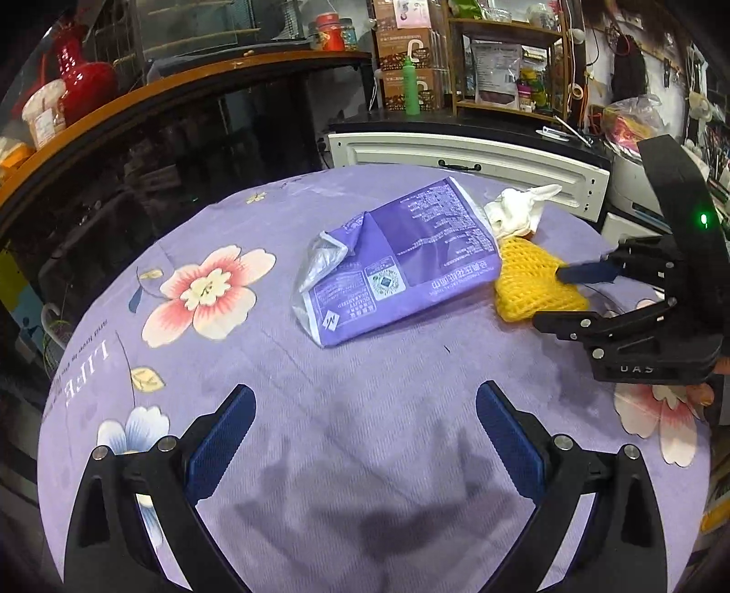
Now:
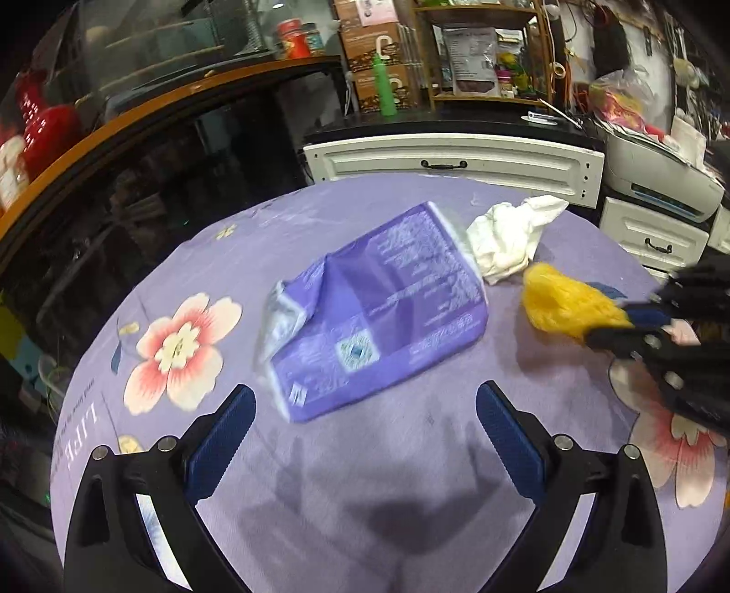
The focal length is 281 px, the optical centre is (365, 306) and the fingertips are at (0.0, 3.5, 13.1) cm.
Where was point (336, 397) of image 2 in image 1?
[366, 322]
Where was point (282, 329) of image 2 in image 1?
[324, 262]
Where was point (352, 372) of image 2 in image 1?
[381, 300]
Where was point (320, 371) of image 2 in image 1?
[353, 299]
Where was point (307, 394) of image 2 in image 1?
[339, 320]
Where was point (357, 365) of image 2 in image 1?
[385, 294]
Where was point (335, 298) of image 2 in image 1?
[369, 244]
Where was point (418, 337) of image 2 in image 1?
[439, 274]
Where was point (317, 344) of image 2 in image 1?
[351, 278]
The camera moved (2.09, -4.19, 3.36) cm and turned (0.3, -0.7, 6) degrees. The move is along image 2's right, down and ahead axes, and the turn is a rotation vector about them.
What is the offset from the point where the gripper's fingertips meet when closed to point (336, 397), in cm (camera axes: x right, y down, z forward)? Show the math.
Match in image 1: (366, 322)
Lens distortion: small
Without the rotation = (366, 322) rotated by (-0.3, 0.7, -6) degrees = (371, 323)
Parallax in y = 323 - 397 = -74 px
Pixels from centre = 323 - 306 = 17 px
Depth = (focal length × move down - pixels from centre × move ahead) / parallax = (281 × (-4.19) - 17 × 3.36) / (-74) = (-1177.39 - 57.12) / (-74) = -1234.51 / (-74) = 16.7 cm
Right of the camera ≈ -1.8 cm
Down from the camera ≈ 5.7 cm
From the fingertips = (right, down, depth) - fingertips = (-1.8, 5.7, 16.7) - (0.0, 3.5, 13.1) = (-1.8, 2.2, 3.6) cm
Between the fingers? no
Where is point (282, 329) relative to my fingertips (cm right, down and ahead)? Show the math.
Match in image 1: (324, 262)
Lens distortion: small
Without the rotation = (324, 262) rotated by (-0.3, 0.7, -6) degrees = (323, 268)
Parallax in y = 268 - 329 = -61 px
Pixels from centre = 268 - 306 = -38 px
Depth = (focal length × move down - pixels from centre × move ahead) / parallax = (281 × (-4.19) - (-38) × 3.36) / (-61) = (-1177.39 - (-127.68)) / (-61) = -1049.71 / (-61) = 17.2 cm
Right of the camera ≈ -5.3 cm
Down from the camera ≈ 1.4 cm
From the fingertips = (right, down, depth) - fingertips = (-5.3, 1.4, 17.2) - (0.0, 3.5, 13.1) = (-5.3, -2.1, 4.1) cm
Between the fingers? no
